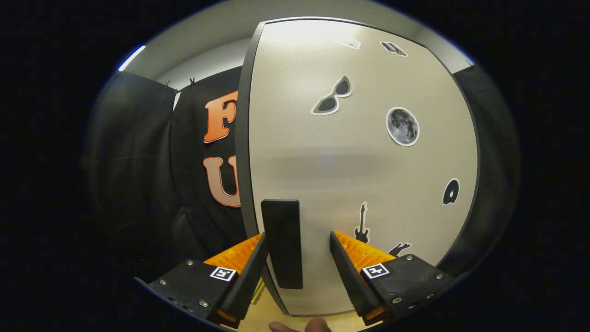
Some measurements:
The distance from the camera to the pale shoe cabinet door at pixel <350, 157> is 5.4 inches.
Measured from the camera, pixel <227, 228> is 27.5 inches away.
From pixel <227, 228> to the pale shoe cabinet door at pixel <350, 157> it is 31.4 inches.
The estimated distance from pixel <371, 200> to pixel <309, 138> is 3.7 inches.
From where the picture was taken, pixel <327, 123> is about 5.4 inches away.
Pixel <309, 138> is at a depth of 5.5 inches.
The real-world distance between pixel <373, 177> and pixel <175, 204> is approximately 42.4 inches.
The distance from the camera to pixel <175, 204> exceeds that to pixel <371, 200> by 22.7 inches.
